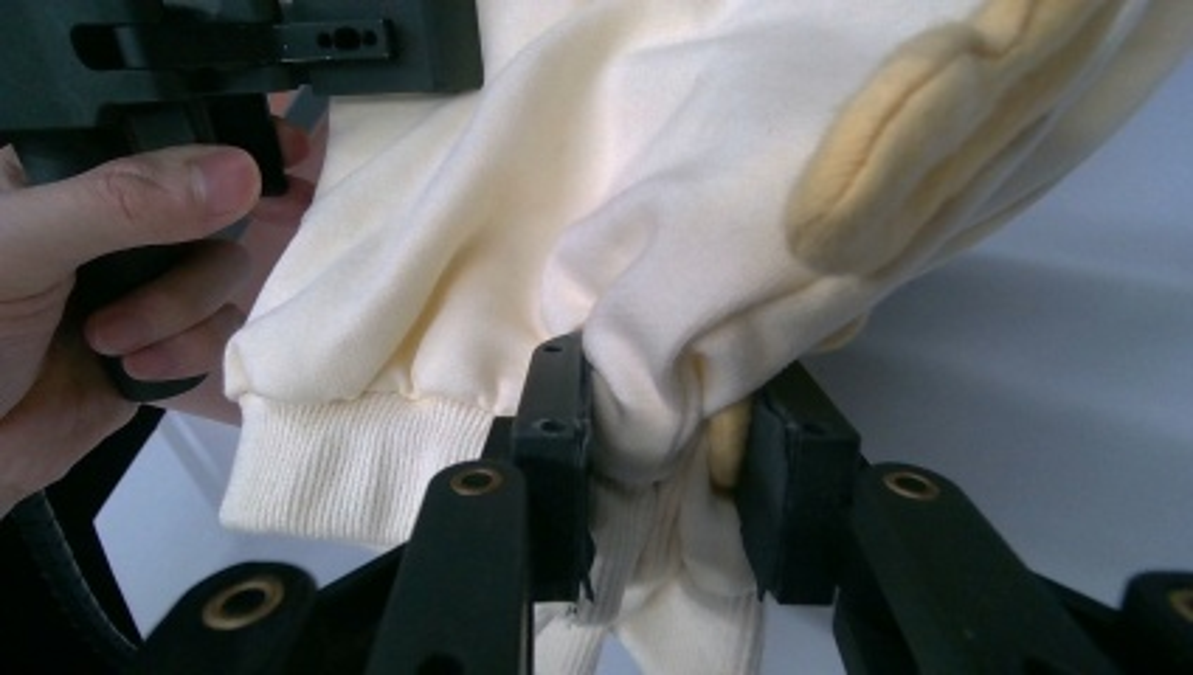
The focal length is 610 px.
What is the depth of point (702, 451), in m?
0.088
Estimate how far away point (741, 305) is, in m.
0.078
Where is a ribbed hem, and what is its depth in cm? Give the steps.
Location: (336, 465)
Endpoints: (347, 539), (364, 396)
Size in the image = √((364 - 347)² + (539 - 396)²) = 144 px
True size ≈ 2.6 cm
Depth = focal length · true size / size in the image = 610 · 2.6 / 144 = 11.0 cm
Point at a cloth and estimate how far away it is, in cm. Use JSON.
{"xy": [474, 229], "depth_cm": 10.9}
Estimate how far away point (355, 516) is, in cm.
11.0
